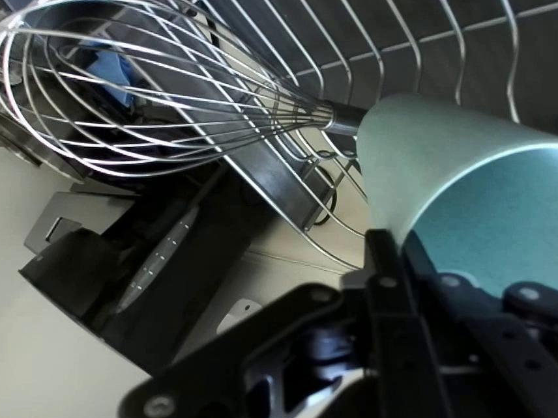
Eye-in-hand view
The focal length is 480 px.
Which is further into the scene, point (223, 140) or point (63, 335)? Reply in plain English.
Answer: Looking at point (223, 140) and point (63, 335), the one further back is point (63, 335).
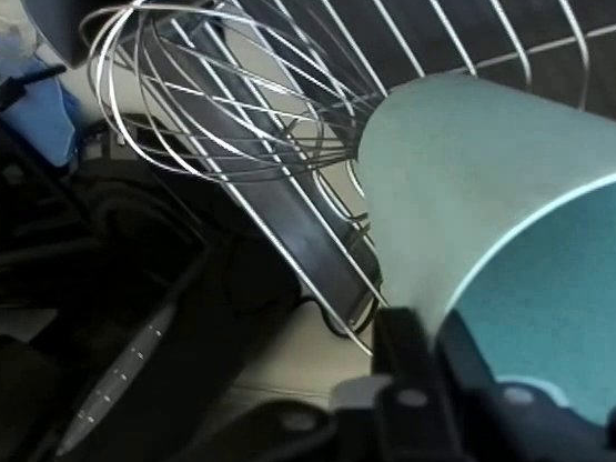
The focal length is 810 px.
Which is further into the scene, point (407, 384) or point (228, 127)? Reply in plain English.
Answer: Looking at point (407, 384) and point (228, 127), the one further back is point (228, 127).
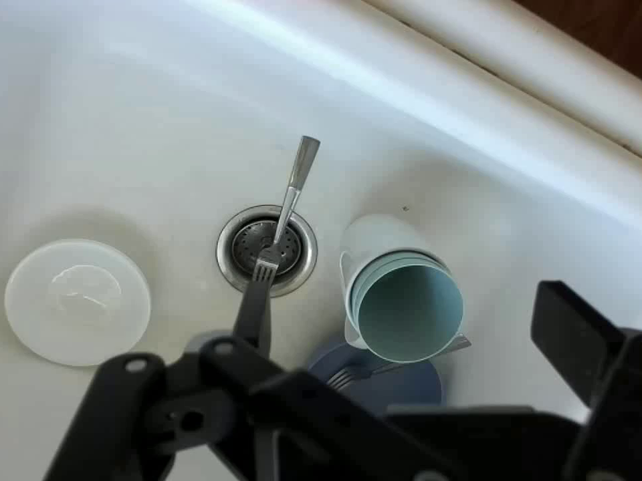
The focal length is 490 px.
Which is further into the scene, point (274, 194) or point (288, 438)? Reply in plain English.
Answer: Looking at point (274, 194) and point (288, 438), the one further back is point (274, 194).
